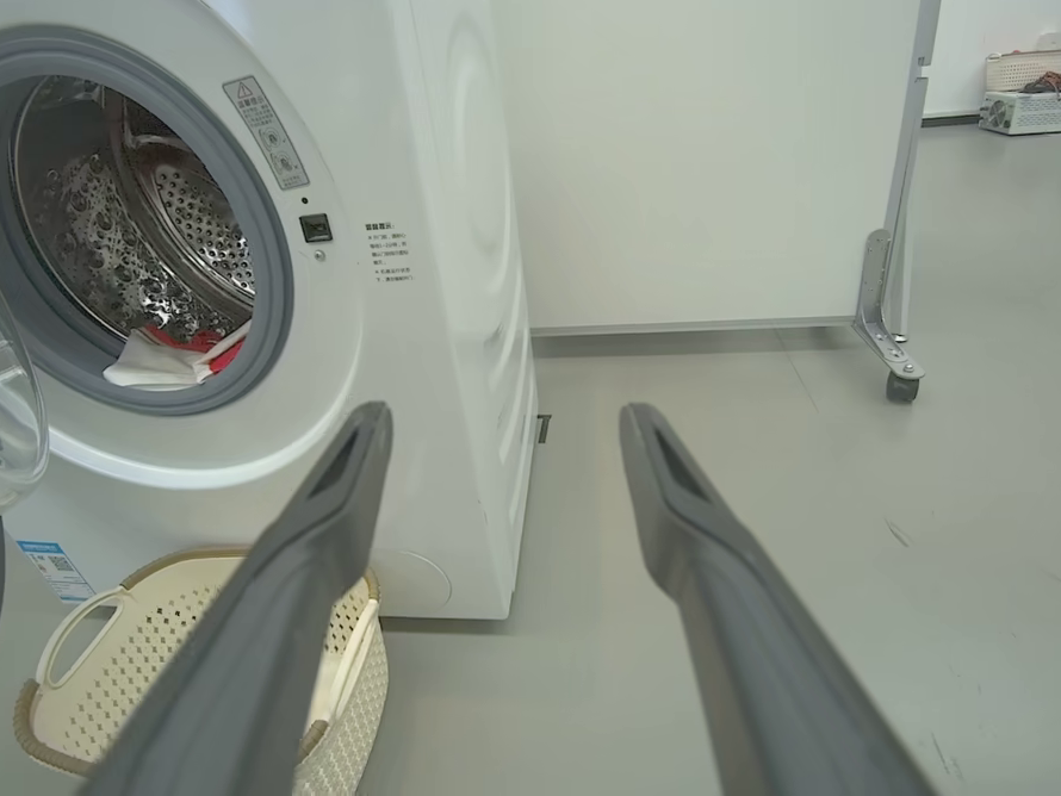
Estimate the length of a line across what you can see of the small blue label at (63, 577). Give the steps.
True span ≈ 9.8 cm
Opposite edges: (35, 541), (82, 601)
Apparent span = √((82 − 35)² + (601 − 541)²) = 76 px
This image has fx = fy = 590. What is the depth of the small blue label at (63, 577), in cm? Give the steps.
Distance from the camera = focal length × true span ÷ apparent span = 590 × 9.8 ÷ 76 = 76.1 cm
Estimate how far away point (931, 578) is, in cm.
66.4
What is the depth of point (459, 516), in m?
0.584
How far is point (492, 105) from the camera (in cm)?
68.2
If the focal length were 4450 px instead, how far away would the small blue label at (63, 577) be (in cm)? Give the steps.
Distance from the camera = focal length × true span ÷ apparent span = 4450 × 9.8 ÷ 76 = 573.8 cm
